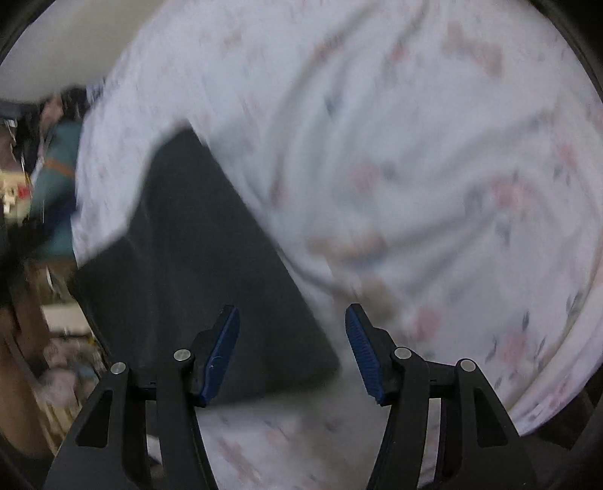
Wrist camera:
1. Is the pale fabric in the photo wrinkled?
Yes, the pale fabric is wrinkled.
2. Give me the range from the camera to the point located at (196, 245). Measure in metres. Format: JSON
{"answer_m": 0.168}
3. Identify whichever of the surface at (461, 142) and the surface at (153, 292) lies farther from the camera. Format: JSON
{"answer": "surface at (153, 292)"}
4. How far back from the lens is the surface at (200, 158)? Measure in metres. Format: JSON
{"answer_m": 0.182}
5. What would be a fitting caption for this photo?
A gripper with blue-tipped fingers hovers over a dark cloth lying on wrinkled floral fabric.
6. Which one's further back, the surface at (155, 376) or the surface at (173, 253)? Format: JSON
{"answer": "surface at (173, 253)"}
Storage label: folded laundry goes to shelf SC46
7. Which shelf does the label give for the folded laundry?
The label gives shelf SC46 for the folded laundry.
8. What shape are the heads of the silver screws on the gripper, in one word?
Round
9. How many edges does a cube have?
A cube has twelve edges.
